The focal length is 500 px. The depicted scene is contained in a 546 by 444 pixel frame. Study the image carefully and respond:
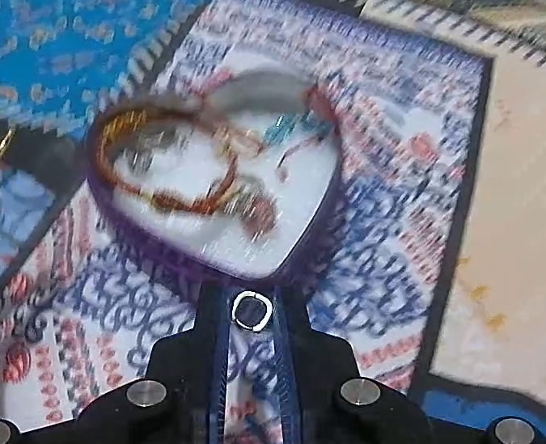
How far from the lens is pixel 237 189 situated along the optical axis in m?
0.181

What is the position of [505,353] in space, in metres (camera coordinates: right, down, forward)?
(0.088, 0.051, 0.171)

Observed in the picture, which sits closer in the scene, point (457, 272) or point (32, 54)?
point (457, 272)

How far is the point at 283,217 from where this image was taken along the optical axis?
171 millimetres

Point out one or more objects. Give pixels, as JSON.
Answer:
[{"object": "small silver ring", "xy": [251, 311]}, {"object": "red-and-gold beaded bracelet", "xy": [191, 192]}]

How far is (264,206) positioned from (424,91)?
126 millimetres

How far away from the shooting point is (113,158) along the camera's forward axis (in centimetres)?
18.4

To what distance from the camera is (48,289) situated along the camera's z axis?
0.600ft

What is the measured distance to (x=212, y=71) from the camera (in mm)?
253

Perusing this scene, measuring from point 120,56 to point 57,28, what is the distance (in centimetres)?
6.5

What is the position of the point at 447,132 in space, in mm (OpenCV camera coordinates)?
(87, -43, 234)

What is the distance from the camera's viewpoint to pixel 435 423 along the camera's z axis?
0.259 feet

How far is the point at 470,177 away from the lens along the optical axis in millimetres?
219

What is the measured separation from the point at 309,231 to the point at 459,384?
78mm

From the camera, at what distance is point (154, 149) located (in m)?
0.193

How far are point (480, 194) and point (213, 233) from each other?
12.4 cm

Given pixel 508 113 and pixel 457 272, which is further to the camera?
pixel 508 113

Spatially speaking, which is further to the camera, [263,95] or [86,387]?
[263,95]
